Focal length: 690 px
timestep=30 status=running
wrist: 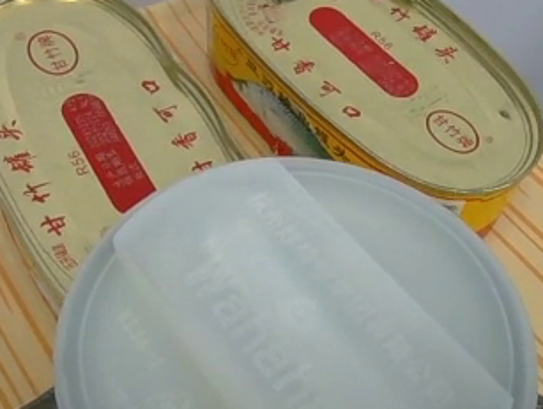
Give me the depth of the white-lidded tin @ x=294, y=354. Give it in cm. roughly 9.0 cm
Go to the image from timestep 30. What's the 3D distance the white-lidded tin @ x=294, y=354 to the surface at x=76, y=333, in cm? roughly 3.1 cm
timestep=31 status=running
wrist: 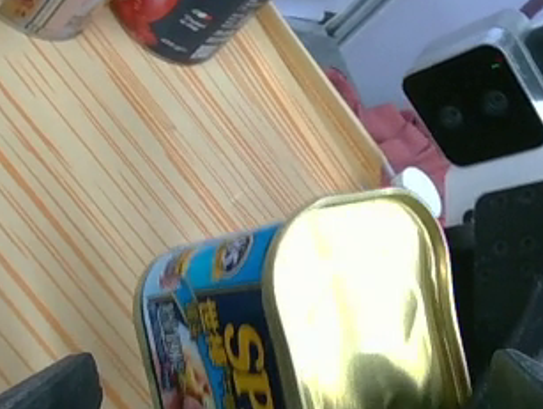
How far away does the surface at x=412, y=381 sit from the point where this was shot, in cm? roughly 13.9 cm
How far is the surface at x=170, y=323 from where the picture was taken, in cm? roughly 14.2 cm
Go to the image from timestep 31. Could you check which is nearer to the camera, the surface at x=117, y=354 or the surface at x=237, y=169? the surface at x=117, y=354
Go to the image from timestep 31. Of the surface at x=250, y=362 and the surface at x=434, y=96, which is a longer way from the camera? the surface at x=434, y=96
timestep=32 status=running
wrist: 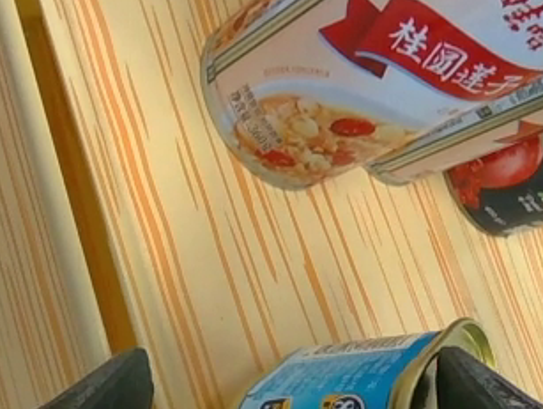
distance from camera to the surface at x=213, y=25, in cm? roughly 24.3 cm
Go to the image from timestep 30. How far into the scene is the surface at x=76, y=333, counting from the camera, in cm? roughly 9.5 cm
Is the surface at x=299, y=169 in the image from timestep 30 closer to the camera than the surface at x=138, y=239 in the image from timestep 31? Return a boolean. true
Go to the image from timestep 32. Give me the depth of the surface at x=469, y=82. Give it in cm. roughly 18.6 cm
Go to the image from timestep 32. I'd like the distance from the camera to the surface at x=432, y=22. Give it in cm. roughly 17.7 cm
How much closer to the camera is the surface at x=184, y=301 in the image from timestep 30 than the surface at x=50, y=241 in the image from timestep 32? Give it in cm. 8.3 cm
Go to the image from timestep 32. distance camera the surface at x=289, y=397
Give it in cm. roughly 15.2 cm
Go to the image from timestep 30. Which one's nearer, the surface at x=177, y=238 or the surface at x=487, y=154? the surface at x=177, y=238
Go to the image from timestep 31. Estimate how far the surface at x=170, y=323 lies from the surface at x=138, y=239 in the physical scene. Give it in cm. roughly 16.1 cm
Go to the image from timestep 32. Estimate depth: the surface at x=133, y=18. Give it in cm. roughly 21.3 cm
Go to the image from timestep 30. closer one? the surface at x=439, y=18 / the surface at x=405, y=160 the surface at x=405, y=160
